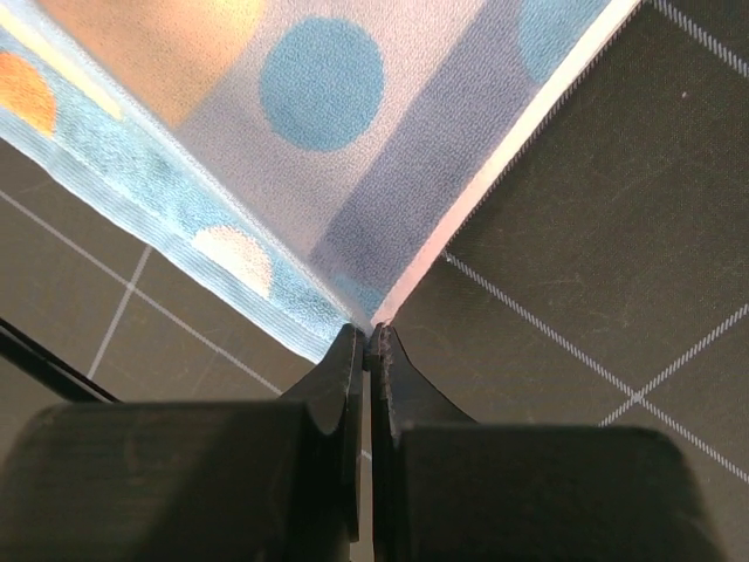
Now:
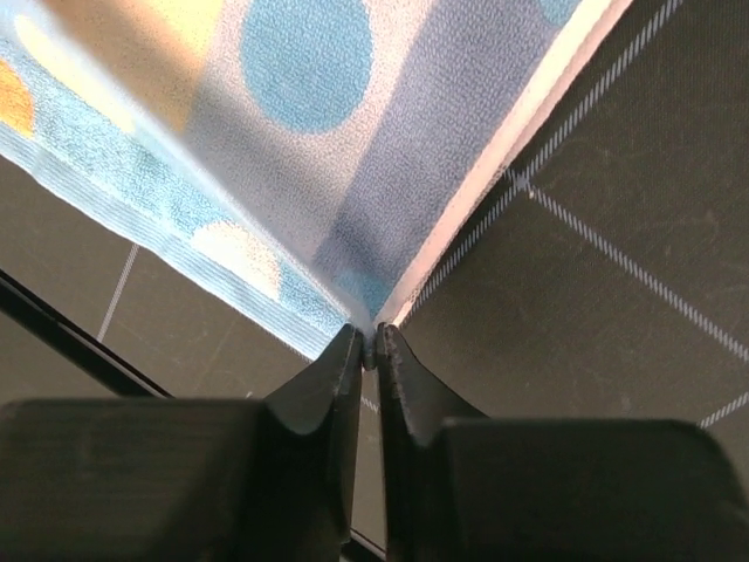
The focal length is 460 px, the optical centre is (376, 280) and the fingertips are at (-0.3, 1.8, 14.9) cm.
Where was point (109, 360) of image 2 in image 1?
[97, 395]
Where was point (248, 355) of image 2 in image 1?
[224, 388]
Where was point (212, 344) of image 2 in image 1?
[192, 380]
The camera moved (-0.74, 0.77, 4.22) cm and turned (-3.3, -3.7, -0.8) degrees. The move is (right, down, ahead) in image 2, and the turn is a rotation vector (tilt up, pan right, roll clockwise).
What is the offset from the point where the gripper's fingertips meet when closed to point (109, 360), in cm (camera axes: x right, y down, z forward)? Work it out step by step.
Same point in image 1: (97, 395)
Lens distortion: small
With the camera's turn undone = (97, 395) rotated by (3.3, 3.7, 0.8) degrees = (138, 360)
Shift in x = 138 − 109 = 29 px
Pixels from centre = 138 − 376 = -238 px
Depth = (focal length × move right − pixels from centre × move ahead) ÷ shift = (460 × (-0.74) − (-238) × 4.22) ÷ 29 = (-340.4 − (-1004.36)) ÷ 29 = 663.96 ÷ 29 = 22.9 cm
Right of the camera ≈ -13.5 cm
Down from the camera ≈ 4.0 cm
Offset = (right, down, depth) − fingertips = (-13.5, 4.0, 22.9) − (-0.3, 1.8, 14.9) = (-13.2, 2.2, 8.0) cm
Would closing now pinch that exact spot? no
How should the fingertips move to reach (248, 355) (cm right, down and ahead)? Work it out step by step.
Same point in image 1: (224, 388)
Lens distortion: small
With the camera's turn undone = (224, 388) rotated by (3.3, 3.7, 0.8) degrees = (257, 357)
Shift in x = 257 − 248 = 9 px, too small to triangulate
Estimated depth ≈ 20.3 cm
Right of the camera = (x − centre x) × depth ÷ focal length = (248 − 376) × 20.3 ÷ 460 = -5.6 cm
Down from the camera = (y − centre y) × depth ÷ focal length = (355 − 280) × 20.3 ÷ 460 = 3.3 cm
Offset = (right, down, depth) − fingertips = (-5.6, 3.3, 20.3) − (-0.3, 1.8, 14.9) = (-5.3, 1.5, 5.4) cm
Would closing now pinch that exact spot? no
